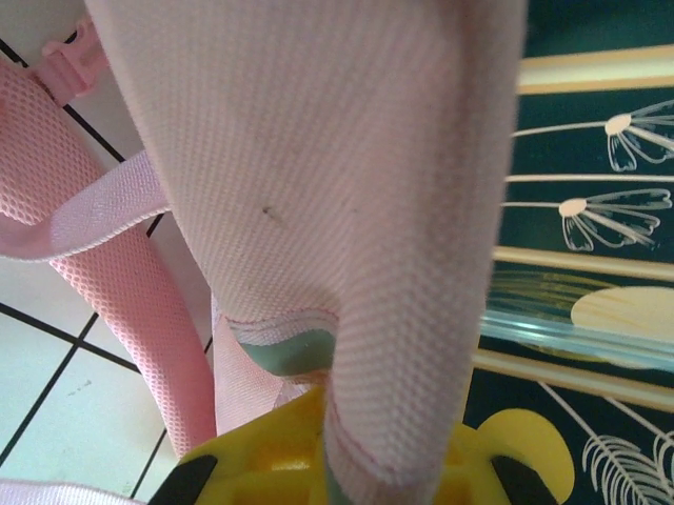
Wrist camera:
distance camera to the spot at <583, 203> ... 22.2 inches
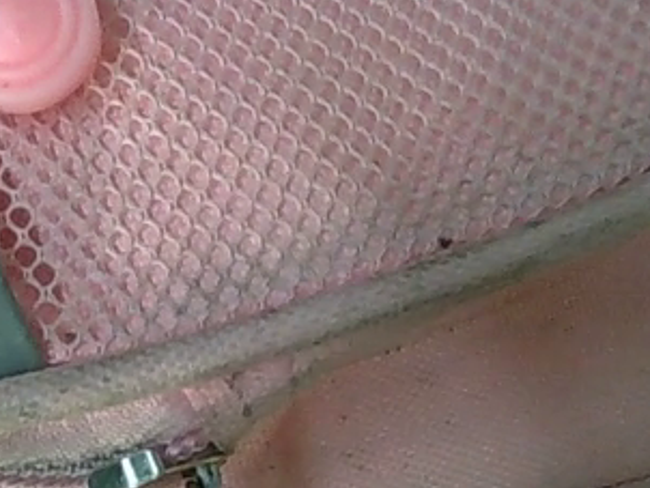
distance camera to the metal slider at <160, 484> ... 3.1 inches
